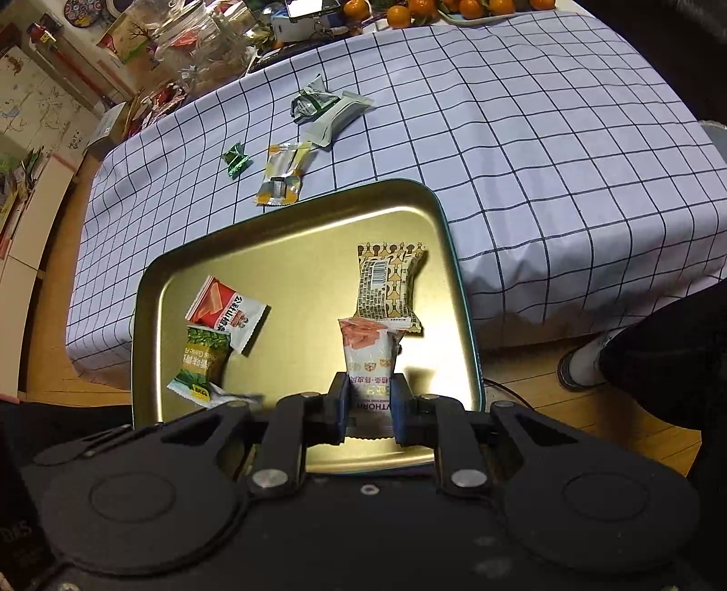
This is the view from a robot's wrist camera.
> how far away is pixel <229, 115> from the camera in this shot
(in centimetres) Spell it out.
forty-three centimetres
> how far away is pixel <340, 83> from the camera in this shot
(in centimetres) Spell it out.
thirty-nine centimetres
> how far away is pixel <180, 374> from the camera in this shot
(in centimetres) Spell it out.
twenty-six centimetres
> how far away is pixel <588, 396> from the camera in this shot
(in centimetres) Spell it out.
forty-four centimetres
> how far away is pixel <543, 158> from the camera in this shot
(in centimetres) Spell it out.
twenty-six centimetres
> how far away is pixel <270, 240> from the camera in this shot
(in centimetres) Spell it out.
thirty centimetres
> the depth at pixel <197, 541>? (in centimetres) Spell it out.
four centimetres
